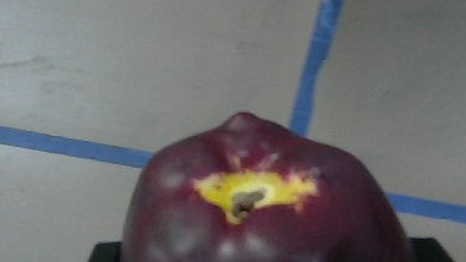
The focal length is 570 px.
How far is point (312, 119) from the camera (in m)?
0.27
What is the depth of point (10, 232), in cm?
29.8
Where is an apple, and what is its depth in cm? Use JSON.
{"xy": [266, 244], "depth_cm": 13.6}
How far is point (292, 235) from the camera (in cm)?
13.7
